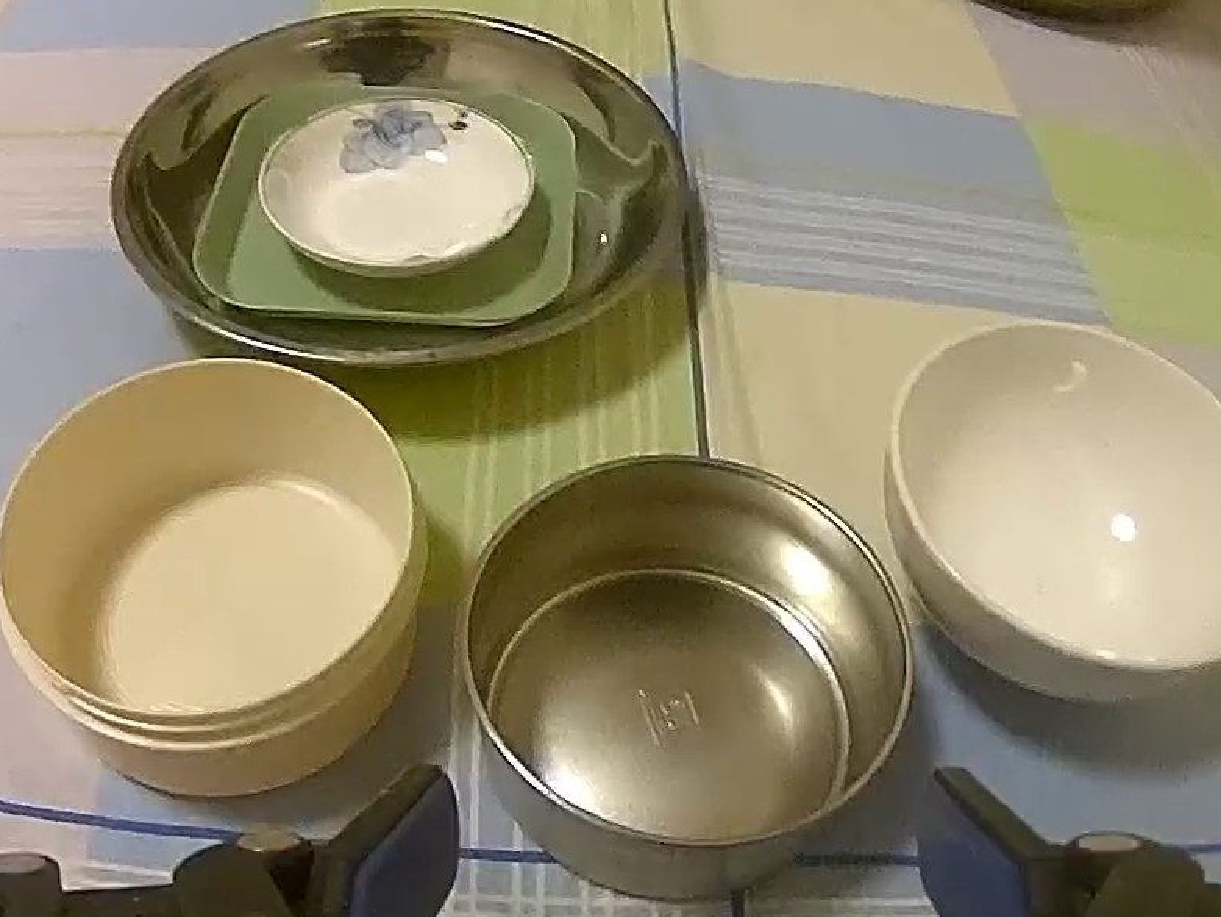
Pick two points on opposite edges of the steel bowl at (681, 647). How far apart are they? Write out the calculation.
Actual size ~ 11.3 cm
Opposite edges: (522, 509), (823, 817)
Size in pixels = sqrt((823 - 522)**2 + (817 - 509)**2) = 431 px
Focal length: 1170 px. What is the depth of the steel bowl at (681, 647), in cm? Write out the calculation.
Depth = focal length * actual size / size in pixels = 1170 * 11.3 / 431 = 30.7 cm
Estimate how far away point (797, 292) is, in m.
0.429
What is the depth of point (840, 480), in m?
0.380
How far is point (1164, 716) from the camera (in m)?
0.338
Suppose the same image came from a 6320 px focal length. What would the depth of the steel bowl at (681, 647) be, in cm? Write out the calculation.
Depth = focal length * actual size / size in pixels = 6320 * 11.3 / 431 = 165.7 cm
